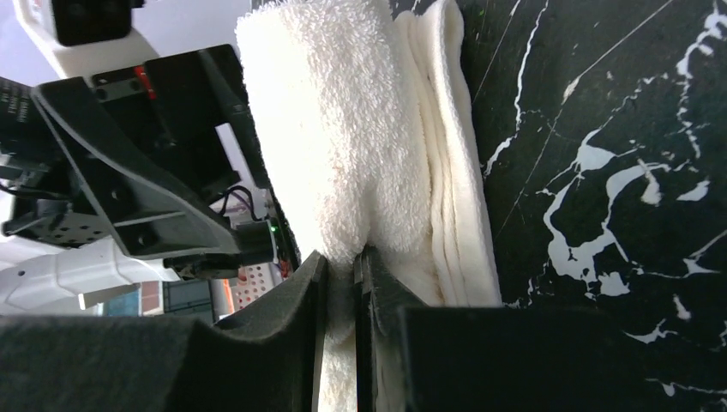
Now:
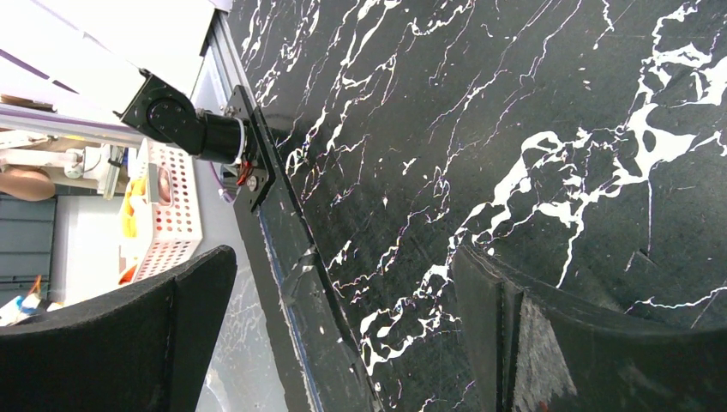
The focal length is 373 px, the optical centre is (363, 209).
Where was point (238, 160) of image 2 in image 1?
[276, 259]
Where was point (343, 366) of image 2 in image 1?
out of view
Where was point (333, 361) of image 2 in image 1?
out of view
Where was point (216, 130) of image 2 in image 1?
[248, 243]
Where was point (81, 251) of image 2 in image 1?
hidden
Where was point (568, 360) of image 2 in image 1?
on the gripper
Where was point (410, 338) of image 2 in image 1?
out of view
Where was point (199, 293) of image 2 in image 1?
on the gripper
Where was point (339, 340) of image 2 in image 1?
out of view
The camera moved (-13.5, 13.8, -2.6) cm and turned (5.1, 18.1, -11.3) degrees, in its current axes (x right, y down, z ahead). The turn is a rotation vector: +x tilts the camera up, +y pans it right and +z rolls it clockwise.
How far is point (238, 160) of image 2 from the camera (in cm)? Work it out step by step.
Match in image 1: (276, 259)
Lens distortion: small
Without the rotation = (276, 259) rotated by (-5.1, -18.1, 11.3) degrees = (121, 269)
Parallax in x = 121 − 238 = -117 px
Pixels from centre = 121 − 363 = -242 px
Depth = (focal length × move right − pixels from centre × move ahead) / parallax = (373 × (-13.5) − (-242) × (-2.6)) / (-117) = (-5035.5 − 629.2) / (-117) = -5664.7 / (-117) = 48.4 cm
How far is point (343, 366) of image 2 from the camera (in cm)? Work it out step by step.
Match in image 1: out of view, so can't triangulate
Depth by eye ≈ 31.6 cm
